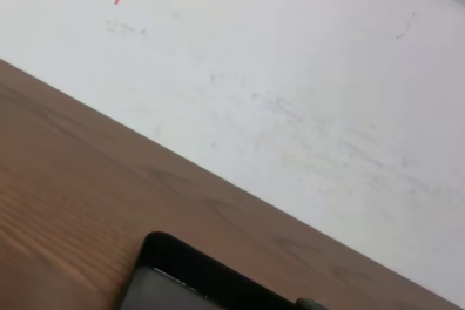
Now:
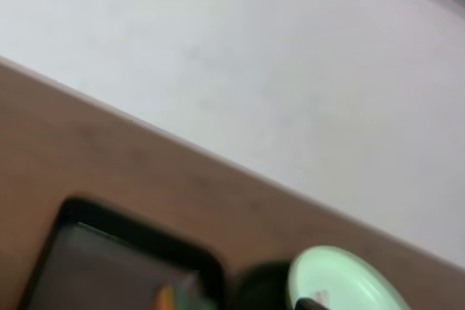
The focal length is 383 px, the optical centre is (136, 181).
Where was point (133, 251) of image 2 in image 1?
[213, 307]
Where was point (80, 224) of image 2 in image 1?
[156, 270]
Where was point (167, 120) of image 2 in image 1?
[242, 175]
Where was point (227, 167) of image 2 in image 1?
[305, 231]
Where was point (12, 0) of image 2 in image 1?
[100, 46]
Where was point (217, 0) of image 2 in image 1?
[308, 54]
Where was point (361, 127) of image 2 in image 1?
out of view
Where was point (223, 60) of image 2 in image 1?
[309, 115]
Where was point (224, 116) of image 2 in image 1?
[306, 176]
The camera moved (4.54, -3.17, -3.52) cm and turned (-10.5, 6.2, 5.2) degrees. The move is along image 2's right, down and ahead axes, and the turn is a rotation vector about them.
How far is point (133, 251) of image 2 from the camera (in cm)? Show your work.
In image 1: (213, 307)
Lens distortion: small
Without the rotation = (213, 307) rotated by (10.5, -6.2, -5.2) degrees = (176, 226)
Parallax in x = 176 - 133 = 43 px
Pixels from centre = 176 - 136 = 40 px
Depth = (focal length * move right - pixels from centre * move ahead) / parallax = (383 * 4.54 - 40 * (-3.52)) / 43 = (1738.82 - (-140.8)) / 43 = 1879.62 / 43 = 43.7 cm
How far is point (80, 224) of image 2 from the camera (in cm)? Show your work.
In image 1: (156, 270)
Lens distortion: small
Without the rotation = (156, 270) rotated by (10.5, -6.2, -5.2) degrees = (119, 198)
Parallax in x = 119 - 80 = 39 px
Pixels from centre = 119 - 136 = -17 px
Depth = (focal length * move right - pixels from centre * move ahead) / parallax = (383 * 4.54 - (-17) * (-3.52)) / 39 = (1738.82 - 59.84) / 39 = 1678.98 / 39 = 43.1 cm
